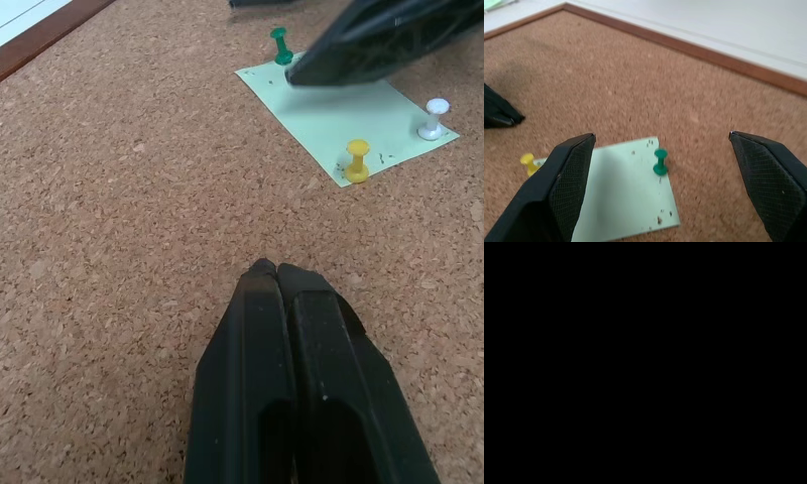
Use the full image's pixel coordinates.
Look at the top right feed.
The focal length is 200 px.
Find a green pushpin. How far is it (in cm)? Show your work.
Pixel: (660, 162)
Endpoints: (660, 148), (660, 176)
Span in the image = 176 - 148 = 28 px
Actual span ≈ 1.5 cm
Distance from the camera = focal length × actual span / span in the image = 200 × 1.5 / 28 = 10.7 cm
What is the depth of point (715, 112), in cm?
13.3
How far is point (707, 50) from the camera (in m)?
0.181
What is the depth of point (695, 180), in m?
0.103
